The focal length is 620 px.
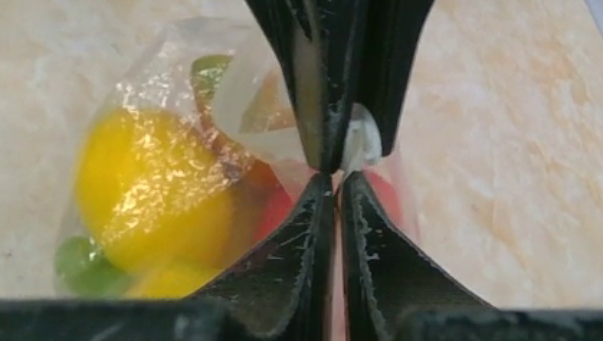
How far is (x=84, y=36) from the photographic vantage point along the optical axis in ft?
1.25

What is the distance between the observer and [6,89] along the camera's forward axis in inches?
13.80

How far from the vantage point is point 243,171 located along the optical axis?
25.7 centimetres

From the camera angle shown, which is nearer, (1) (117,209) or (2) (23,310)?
(2) (23,310)

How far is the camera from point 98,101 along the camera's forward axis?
1.214 feet

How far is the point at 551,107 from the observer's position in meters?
0.55

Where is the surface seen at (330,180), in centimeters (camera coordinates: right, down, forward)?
(0.7, 0.2, 13.9)

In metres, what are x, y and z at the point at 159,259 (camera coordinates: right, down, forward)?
(-0.055, 0.034, 0.255)

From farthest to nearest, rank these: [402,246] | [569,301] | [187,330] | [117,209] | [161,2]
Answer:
[569,301] → [161,2] → [117,209] → [402,246] → [187,330]

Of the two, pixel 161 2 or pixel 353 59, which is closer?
pixel 353 59

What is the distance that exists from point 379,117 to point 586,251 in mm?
427

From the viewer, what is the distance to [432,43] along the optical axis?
1.670ft

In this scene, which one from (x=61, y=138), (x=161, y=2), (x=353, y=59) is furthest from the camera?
(x=161, y=2)

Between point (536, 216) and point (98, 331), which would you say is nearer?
point (98, 331)

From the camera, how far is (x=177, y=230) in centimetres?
25.5

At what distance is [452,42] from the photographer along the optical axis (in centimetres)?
52.0

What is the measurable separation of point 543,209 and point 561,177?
0.141ft

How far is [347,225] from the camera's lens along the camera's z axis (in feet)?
0.37

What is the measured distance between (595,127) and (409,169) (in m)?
0.23

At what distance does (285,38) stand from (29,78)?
0.849ft

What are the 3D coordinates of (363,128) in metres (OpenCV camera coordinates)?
(0.014, -0.010, 0.142)

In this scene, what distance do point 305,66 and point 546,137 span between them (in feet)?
1.47

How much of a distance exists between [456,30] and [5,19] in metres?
0.35
